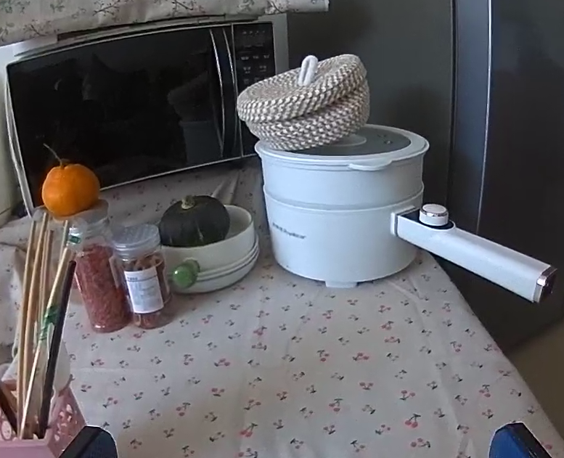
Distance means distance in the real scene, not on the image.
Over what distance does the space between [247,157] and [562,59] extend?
586mm

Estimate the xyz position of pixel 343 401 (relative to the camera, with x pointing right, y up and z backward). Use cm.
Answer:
(5.8, -16.3, -39.9)

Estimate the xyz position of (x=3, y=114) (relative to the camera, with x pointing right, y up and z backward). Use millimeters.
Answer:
(-505, 228, -686)

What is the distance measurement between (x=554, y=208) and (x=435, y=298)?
1.308 ft

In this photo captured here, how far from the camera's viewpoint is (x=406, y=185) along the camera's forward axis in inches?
21.31

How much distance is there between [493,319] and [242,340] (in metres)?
0.513

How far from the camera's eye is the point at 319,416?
383 mm

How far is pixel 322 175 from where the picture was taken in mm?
520

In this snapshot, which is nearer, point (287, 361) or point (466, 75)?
point (287, 361)

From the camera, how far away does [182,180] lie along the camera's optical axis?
0.786 metres

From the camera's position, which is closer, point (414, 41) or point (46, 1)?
point (46, 1)

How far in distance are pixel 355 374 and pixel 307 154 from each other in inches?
10.36

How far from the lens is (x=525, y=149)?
64.2cm

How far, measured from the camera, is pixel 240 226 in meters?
0.638

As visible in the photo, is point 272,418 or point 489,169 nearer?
point 272,418

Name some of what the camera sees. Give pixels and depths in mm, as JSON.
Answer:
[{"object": "fridge", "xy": [520, 44], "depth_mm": 570}]

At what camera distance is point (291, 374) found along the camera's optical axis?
43.9 cm

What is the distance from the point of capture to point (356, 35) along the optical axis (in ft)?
2.609
